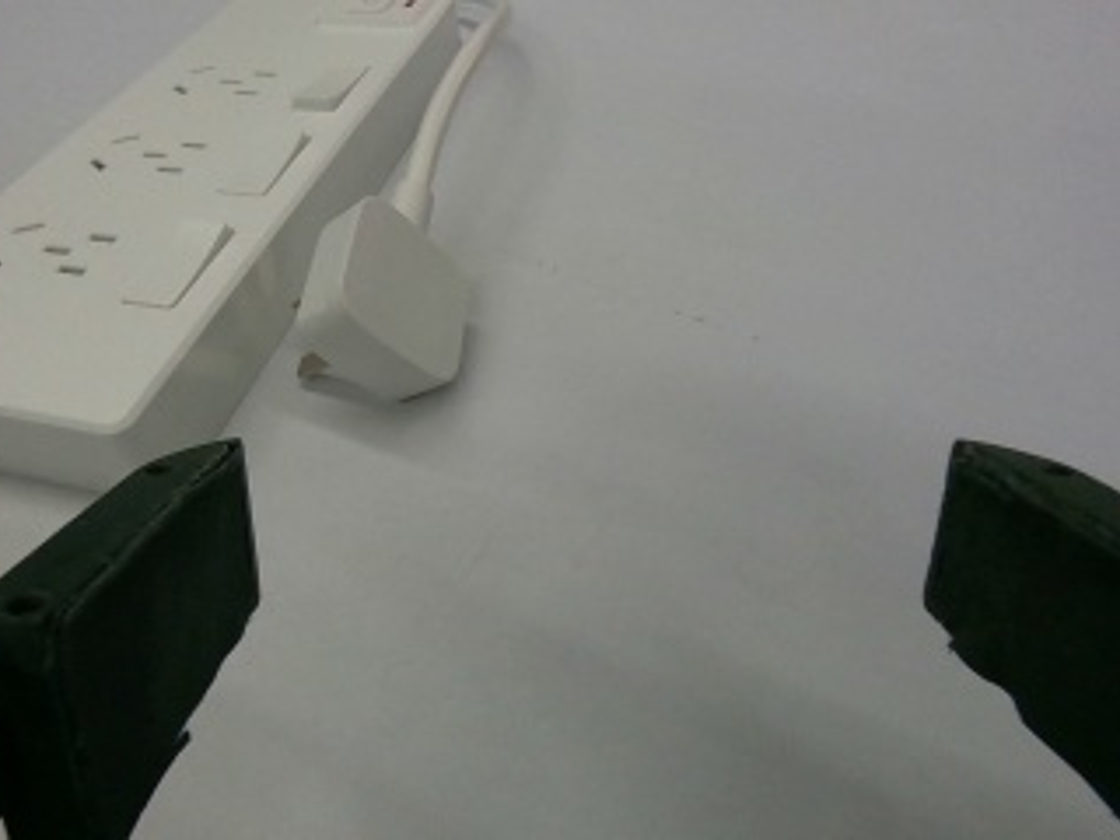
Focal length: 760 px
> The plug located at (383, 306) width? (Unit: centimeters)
3.7 centimetres
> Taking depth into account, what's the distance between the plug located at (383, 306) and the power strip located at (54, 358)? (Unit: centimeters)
7.1 centimetres
